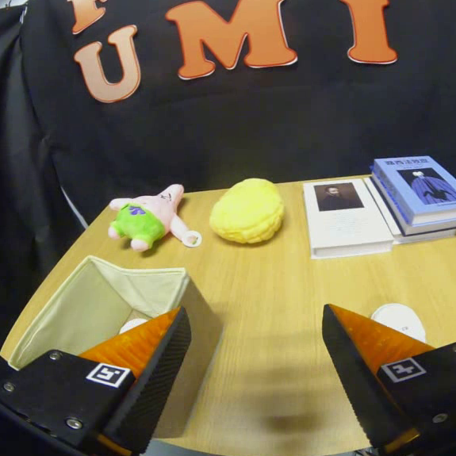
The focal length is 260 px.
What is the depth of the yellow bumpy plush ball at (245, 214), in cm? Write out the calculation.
Actual span ≈ 16.2 cm
Opposite edges: (211, 230), (281, 198)
Apparent span = √((281 - 211)² + (230 - 198)²) = 77 px
Depth = focal length × actual span / apparent span = 260 × 16.2 / 77 = 54.7 cm
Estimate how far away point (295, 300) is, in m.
0.399
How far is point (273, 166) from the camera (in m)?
0.834
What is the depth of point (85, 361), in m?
0.067
